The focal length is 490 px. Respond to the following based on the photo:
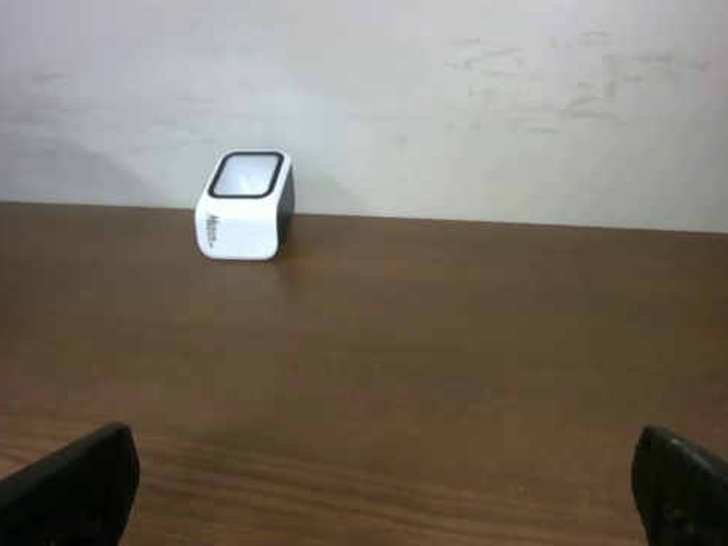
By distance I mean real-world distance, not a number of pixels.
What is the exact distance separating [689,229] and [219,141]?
1.934ft

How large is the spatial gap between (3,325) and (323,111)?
0.392 m

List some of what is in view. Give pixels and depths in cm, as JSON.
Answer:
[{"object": "wall", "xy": [505, 105], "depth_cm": 54.6}]

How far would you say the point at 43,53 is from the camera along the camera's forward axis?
62.0cm

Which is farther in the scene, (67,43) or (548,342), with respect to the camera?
(67,43)

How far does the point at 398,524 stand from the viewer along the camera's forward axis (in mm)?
267

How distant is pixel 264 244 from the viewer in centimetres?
53.2

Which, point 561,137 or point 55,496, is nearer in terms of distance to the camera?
point 55,496

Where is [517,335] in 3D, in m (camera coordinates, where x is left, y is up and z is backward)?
(-0.130, -0.053, -0.411)

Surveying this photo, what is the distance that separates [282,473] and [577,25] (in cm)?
50.3

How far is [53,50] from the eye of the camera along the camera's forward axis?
0.616m

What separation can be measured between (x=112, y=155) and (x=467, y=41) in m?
0.482

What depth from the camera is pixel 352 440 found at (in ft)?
1.047

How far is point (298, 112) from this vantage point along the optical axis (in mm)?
596

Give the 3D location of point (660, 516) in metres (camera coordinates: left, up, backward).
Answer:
(-0.052, -0.042, -0.084)

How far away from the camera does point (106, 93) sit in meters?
0.630

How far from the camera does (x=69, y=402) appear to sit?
0.360m

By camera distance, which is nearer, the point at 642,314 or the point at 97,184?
the point at 642,314
